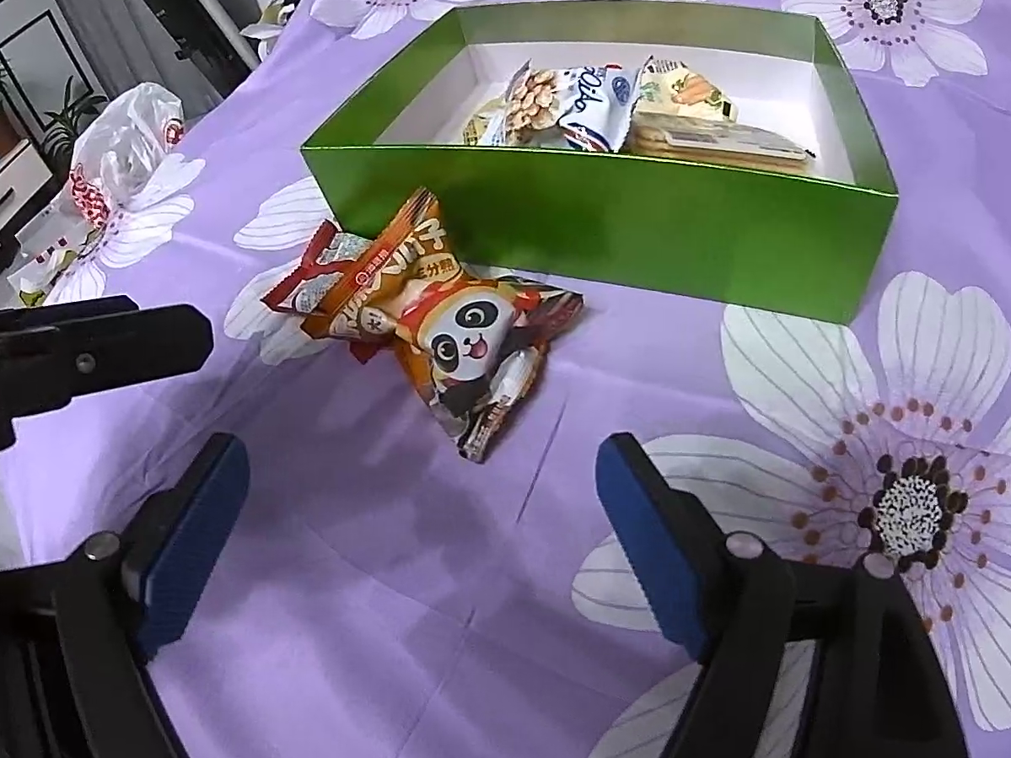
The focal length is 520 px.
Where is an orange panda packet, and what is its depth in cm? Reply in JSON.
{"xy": [470, 339], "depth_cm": 18.9}
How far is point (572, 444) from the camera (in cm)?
18.0
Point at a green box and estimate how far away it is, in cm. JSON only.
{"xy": [793, 244], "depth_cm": 16.1}
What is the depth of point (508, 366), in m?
0.196
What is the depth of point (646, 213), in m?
0.188
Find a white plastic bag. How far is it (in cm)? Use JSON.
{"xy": [137, 130], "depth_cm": 72.7}
